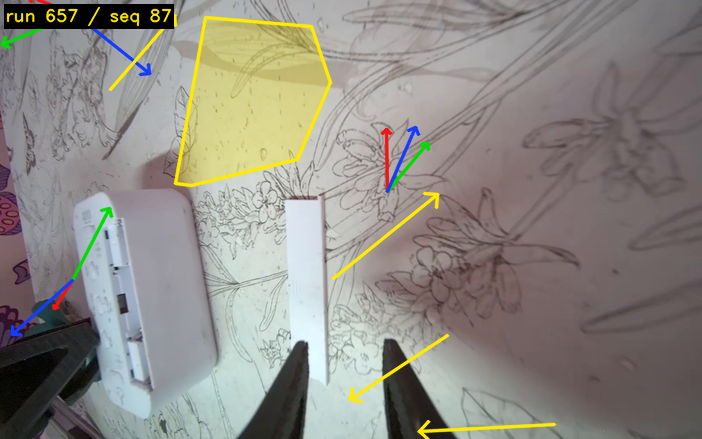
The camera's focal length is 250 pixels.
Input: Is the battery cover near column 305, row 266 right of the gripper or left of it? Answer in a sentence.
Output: Pretty sure it's left.
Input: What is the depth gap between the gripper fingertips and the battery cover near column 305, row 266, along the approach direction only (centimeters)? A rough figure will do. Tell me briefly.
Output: Still 5 centimeters.
